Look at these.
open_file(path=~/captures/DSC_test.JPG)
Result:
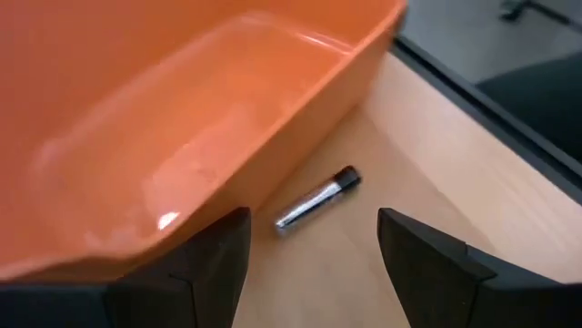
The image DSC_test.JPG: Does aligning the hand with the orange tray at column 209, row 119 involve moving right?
No
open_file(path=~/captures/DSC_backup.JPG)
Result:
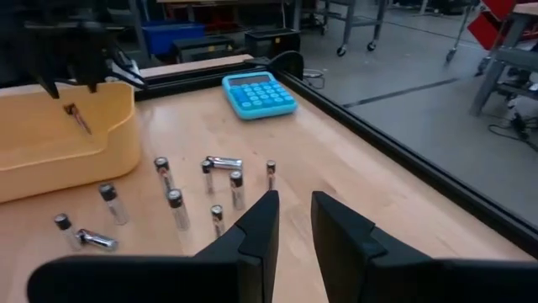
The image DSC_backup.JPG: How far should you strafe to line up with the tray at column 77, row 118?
Left by 29.5 centimeters
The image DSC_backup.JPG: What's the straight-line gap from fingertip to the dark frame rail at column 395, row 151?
30.7 centimeters
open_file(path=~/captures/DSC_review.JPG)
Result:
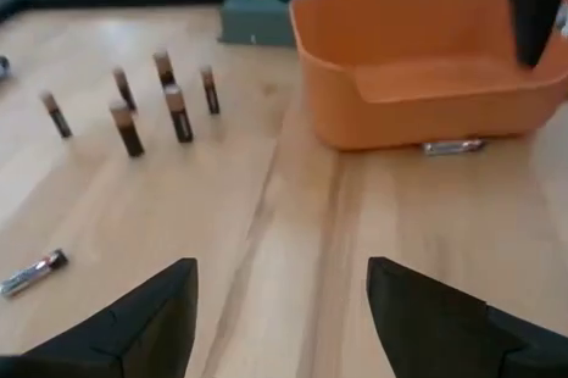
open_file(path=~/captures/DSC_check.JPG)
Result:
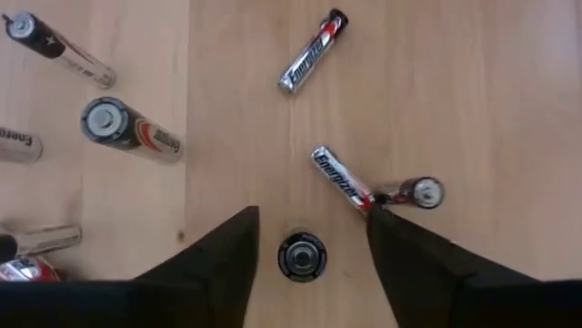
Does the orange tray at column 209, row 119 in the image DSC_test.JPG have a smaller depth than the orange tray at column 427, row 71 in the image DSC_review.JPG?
Yes
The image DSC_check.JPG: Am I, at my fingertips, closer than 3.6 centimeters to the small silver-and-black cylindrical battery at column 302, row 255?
Yes
